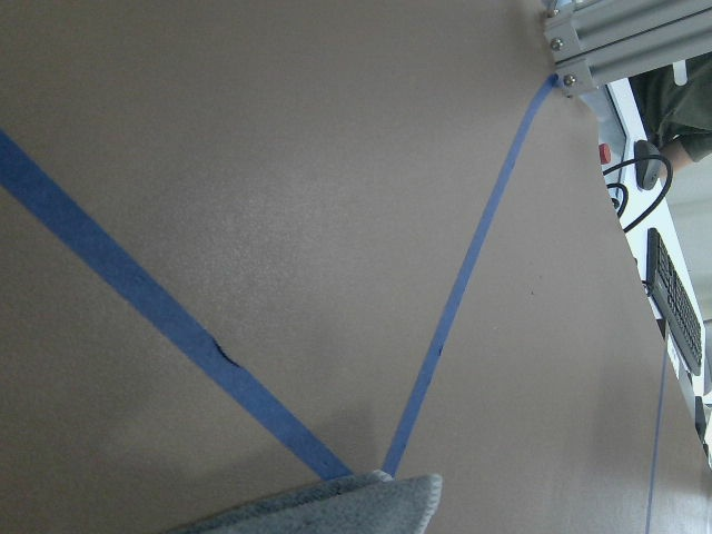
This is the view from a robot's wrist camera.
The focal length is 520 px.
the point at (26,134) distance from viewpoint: 132 mm
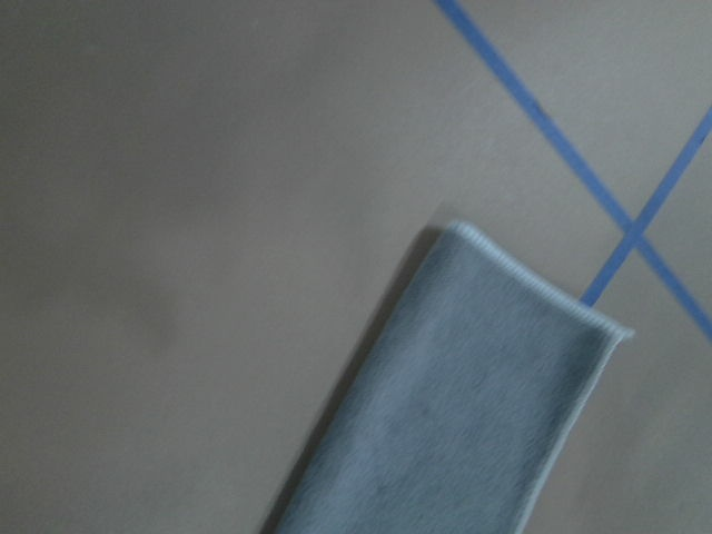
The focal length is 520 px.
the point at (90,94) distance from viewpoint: 203 mm
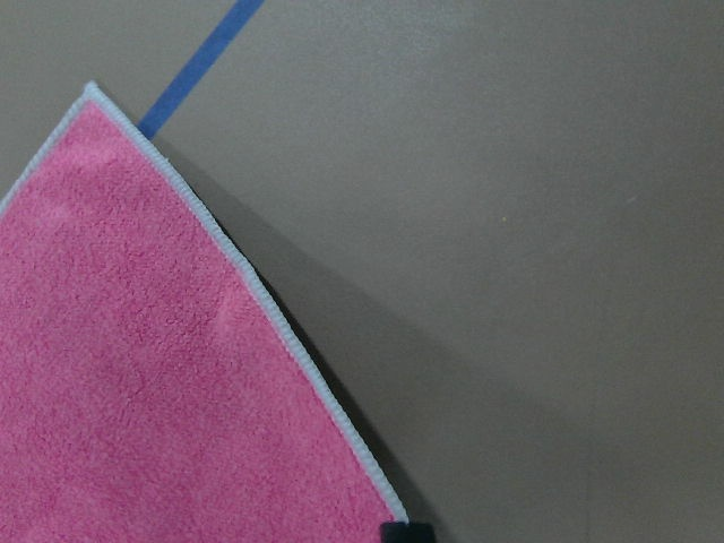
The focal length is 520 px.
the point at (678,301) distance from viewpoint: 177 mm
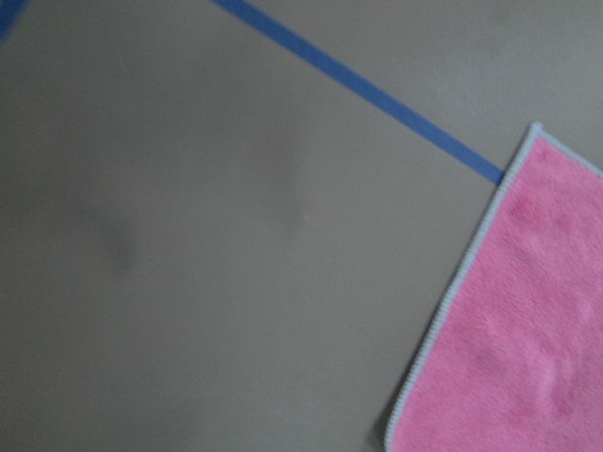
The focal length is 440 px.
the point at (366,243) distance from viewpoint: 247 mm
